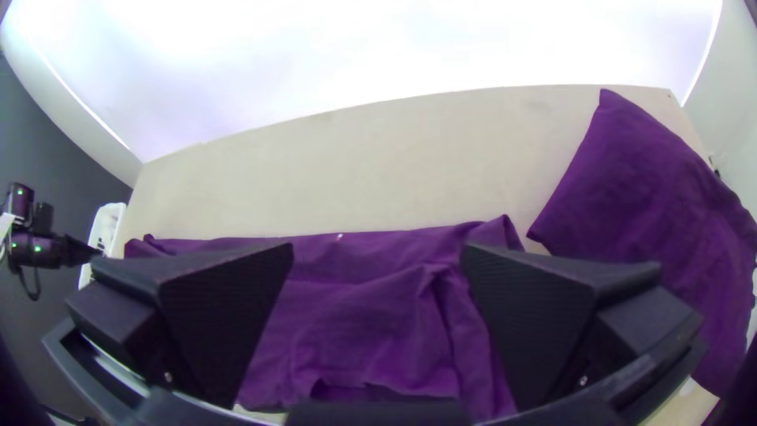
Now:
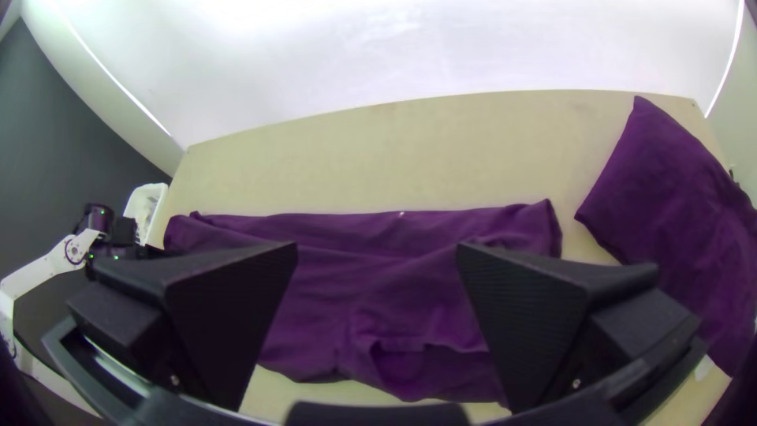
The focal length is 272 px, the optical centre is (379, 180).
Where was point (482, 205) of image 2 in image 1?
[423, 224]
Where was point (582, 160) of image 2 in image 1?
[539, 167]
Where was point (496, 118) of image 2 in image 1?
[442, 125]
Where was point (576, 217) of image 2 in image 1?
[529, 235]
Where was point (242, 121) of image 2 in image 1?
[195, 136]
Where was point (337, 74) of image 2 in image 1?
[281, 84]
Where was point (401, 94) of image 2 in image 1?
[348, 101]
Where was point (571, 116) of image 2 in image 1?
[527, 118]
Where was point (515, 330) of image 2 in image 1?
on the gripper
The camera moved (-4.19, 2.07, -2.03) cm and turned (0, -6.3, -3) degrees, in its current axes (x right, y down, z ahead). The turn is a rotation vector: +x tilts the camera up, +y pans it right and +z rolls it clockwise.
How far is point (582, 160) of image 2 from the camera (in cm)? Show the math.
Same point in image 1: (539, 167)
Lens distortion: too large to triangulate
Estimated depth ≈ 26.5 cm
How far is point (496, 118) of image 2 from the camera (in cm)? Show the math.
Same point in image 1: (442, 125)
Lens distortion: too large to triangulate
Estimated depth ≈ 34.1 cm
